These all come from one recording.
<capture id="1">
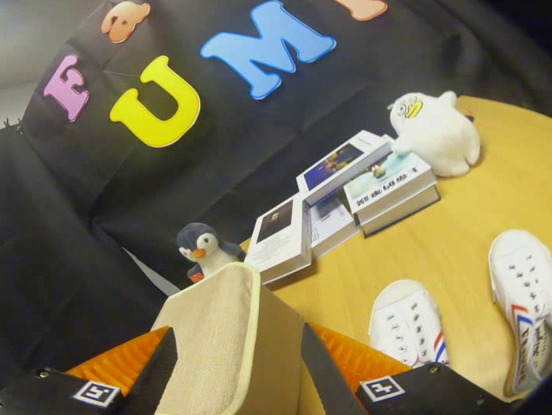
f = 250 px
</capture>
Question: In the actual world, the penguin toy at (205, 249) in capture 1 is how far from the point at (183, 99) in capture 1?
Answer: approximately 59.9 cm

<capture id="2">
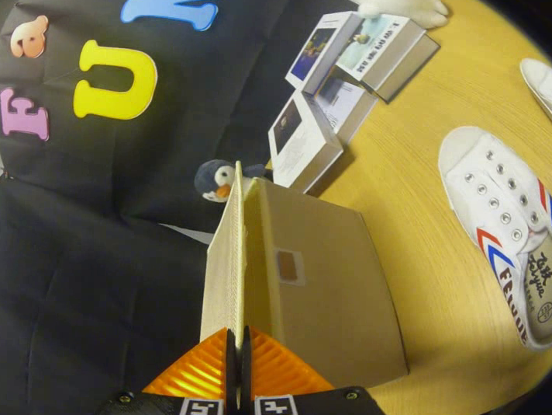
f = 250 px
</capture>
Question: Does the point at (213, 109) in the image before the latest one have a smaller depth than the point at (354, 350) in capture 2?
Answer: no

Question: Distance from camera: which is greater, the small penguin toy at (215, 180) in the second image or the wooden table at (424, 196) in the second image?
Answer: the small penguin toy

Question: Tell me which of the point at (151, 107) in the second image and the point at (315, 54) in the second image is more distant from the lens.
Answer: the point at (151, 107) in the second image

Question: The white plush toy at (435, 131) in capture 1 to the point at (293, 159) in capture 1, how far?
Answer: approximately 53.0 cm

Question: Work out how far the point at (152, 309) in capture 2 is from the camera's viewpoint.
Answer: approximately 78.5 cm

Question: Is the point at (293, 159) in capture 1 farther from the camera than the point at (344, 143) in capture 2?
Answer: yes

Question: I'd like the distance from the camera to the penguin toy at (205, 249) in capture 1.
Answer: approximately 57.7 cm

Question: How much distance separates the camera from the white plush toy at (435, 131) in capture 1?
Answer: approximately 38.2 cm

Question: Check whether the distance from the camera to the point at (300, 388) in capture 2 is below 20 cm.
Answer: yes

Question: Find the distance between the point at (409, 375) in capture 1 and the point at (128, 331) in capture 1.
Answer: approximately 106.3 cm

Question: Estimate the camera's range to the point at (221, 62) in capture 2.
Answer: approximately 64.5 cm

